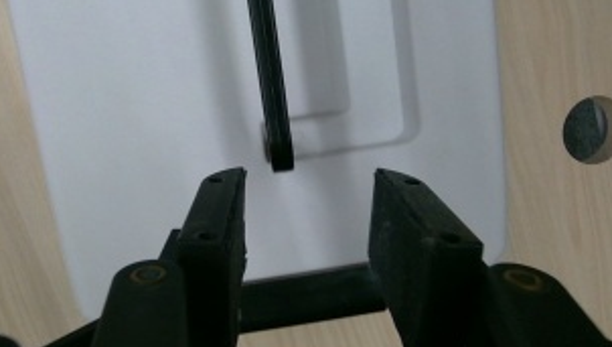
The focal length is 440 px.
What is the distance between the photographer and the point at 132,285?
6.5 cm

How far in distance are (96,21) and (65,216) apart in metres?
0.073

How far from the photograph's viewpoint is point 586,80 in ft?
1.094

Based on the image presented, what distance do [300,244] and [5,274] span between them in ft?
0.807

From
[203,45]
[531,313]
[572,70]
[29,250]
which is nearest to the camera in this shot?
[531,313]

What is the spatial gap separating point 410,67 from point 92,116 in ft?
0.396

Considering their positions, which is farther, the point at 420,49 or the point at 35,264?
the point at 35,264

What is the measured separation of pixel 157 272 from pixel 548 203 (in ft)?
1.120

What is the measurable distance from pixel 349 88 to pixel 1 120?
0.245m

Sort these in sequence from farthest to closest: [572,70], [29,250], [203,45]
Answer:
1. [572,70]
2. [29,250]
3. [203,45]

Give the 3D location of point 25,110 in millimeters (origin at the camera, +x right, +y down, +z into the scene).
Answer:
(-188, -42, 277)

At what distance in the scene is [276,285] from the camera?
16.9cm

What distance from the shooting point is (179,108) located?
0.517ft

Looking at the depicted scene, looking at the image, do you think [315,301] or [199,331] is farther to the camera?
[315,301]

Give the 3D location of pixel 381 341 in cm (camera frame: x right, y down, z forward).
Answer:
(5.7, 12.7, 34.0)

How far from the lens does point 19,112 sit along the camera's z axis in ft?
0.908

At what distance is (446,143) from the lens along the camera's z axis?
0.593ft

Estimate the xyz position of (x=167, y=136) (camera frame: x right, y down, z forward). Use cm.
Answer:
(-5.1, -1.3, 15.8)

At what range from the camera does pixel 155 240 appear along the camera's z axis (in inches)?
6.39

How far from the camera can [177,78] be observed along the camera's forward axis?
15.6cm

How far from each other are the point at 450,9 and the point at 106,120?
136mm

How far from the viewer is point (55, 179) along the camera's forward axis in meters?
0.155

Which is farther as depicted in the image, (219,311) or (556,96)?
(556,96)
